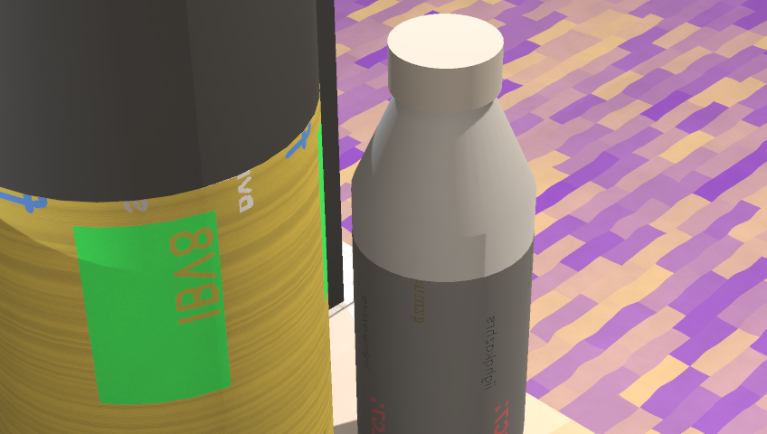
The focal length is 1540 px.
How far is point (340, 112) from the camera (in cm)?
184.7
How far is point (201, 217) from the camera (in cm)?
33.0
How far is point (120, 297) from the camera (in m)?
0.34
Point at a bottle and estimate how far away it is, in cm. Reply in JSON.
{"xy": [442, 241], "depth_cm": 40.4}
